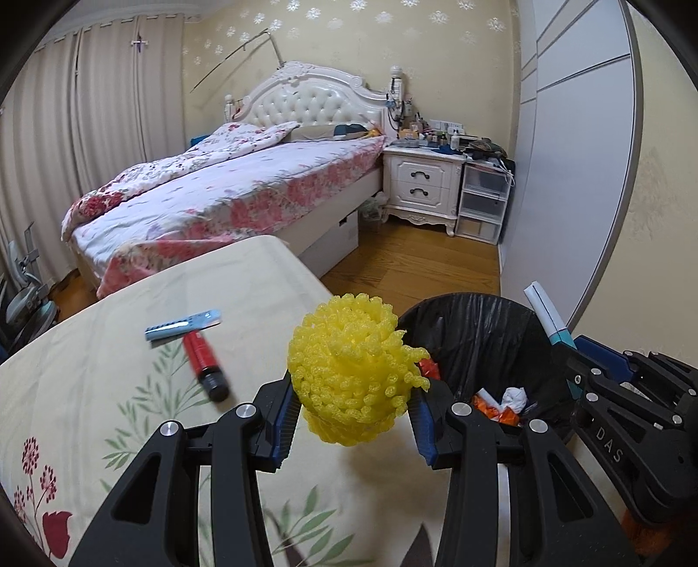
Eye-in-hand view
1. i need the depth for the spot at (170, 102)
1867 millimetres
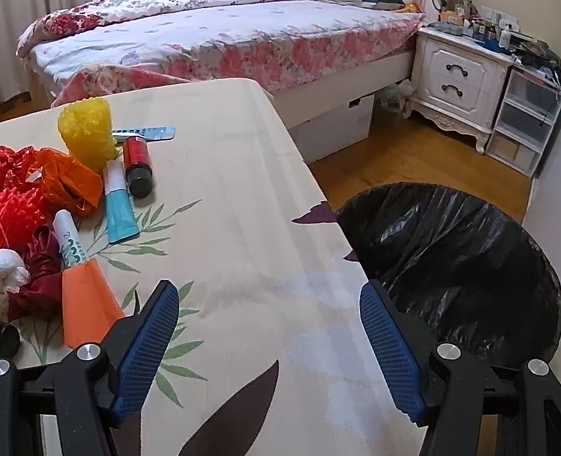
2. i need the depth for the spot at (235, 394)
143 millimetres
